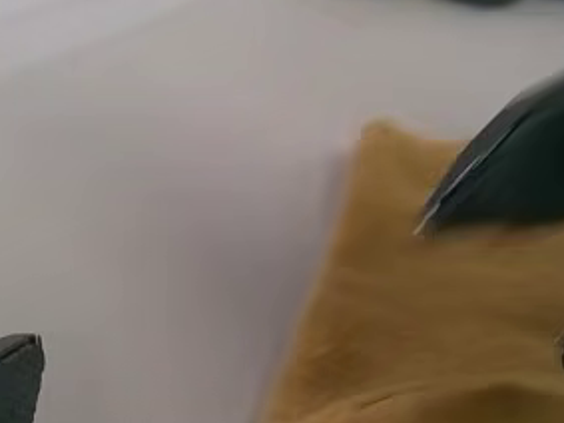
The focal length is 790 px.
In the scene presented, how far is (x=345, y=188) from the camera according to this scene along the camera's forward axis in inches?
9.43

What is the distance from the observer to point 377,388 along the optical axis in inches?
6.70

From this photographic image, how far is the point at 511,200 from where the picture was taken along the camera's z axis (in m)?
0.16

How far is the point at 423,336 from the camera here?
18.5 cm

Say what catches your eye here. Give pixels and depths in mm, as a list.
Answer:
- single mustard-yellow sock (443,362): 179 mm

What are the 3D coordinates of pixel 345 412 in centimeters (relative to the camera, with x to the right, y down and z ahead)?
(1.3, 4.1, 16.0)

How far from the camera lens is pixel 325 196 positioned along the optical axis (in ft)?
0.77

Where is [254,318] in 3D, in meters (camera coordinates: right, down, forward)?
(-0.007, 0.026, 0.189)

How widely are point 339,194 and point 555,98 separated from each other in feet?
0.28

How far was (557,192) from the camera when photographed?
0.16 m

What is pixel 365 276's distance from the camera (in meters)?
0.20

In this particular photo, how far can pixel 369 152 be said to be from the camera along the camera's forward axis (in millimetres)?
242
